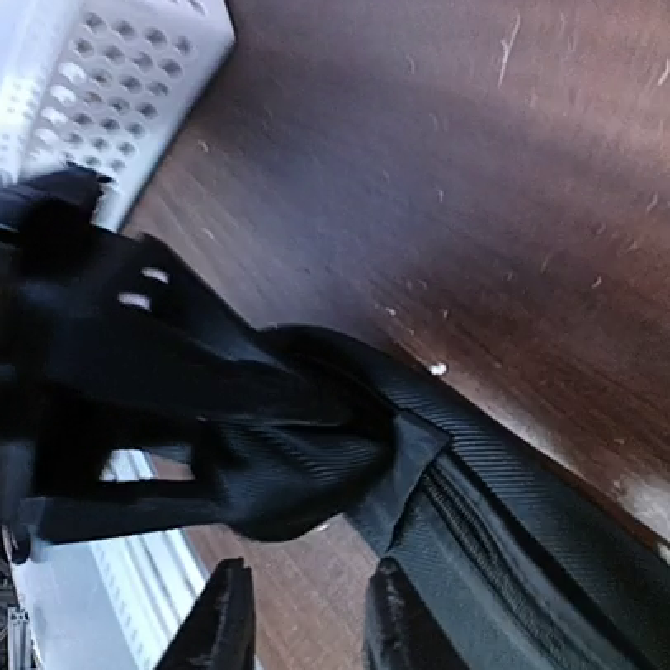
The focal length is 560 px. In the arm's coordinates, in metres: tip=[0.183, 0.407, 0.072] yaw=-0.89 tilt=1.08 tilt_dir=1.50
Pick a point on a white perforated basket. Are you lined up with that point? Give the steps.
White perforated basket: pixel (127, 32)
Spot straight below the gripper: (488, 533)
Offset right in the image ≈ -0.122 m
Offset up in the image ≈ 0.198 m
Image right, in the arm's axes = (cos(yaw), sin(yaw)) = (cos(-0.89), sin(-0.89)) = (0.629, -0.777)
Image up, in the arm's axes = (-sin(yaw), cos(yaw)) = (0.777, 0.629)
Move = offset right × image right + offset up × image up = -0.122 × (0.629, -0.777) + 0.198 × (0.777, 0.629) = (0.077, 0.219) m
Goal = tip + move = (0.183, 0.407) + (0.077, 0.219) = (0.260, 0.626) m
Distance to move = √(0.077² + 0.219²) = 0.232 m
Lined up (within 0.02 m)? 0.232 ≥ 0.02, so no
